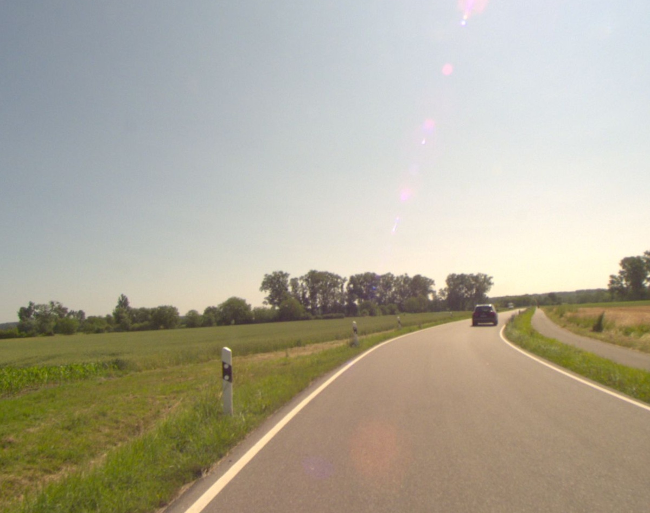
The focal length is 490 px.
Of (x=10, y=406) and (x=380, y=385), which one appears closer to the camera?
(x=380, y=385)

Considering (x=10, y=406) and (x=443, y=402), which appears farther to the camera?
(x=10, y=406)

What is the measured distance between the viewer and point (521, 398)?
843cm

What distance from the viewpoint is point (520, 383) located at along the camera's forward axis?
33.6 ft

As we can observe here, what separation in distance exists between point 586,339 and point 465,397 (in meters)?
18.2

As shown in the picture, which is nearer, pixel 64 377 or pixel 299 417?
pixel 299 417

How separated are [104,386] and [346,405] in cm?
1192

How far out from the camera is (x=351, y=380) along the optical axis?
1126 cm

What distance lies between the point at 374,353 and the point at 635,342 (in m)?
10.6

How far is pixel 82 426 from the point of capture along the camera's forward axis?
35.1 feet

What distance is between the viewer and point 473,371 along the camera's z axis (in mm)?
12231

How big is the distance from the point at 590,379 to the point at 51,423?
1211 cm

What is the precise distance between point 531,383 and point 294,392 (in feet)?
16.8

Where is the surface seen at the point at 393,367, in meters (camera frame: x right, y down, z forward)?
(1.98, 3.12, 13.41)

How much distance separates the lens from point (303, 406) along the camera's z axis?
27.8ft

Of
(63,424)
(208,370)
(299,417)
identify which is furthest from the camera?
(208,370)

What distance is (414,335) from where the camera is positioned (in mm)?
27464

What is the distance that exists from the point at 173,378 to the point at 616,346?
17752mm

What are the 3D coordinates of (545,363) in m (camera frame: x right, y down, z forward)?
(6.45, 3.10, 13.61)

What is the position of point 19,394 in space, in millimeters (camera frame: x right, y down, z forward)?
(-9851, 4571, 16630)

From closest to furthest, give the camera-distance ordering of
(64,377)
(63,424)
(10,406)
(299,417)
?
(299,417) → (63,424) → (10,406) → (64,377)

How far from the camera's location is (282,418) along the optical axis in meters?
7.55

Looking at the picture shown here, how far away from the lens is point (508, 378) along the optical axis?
35.9 feet
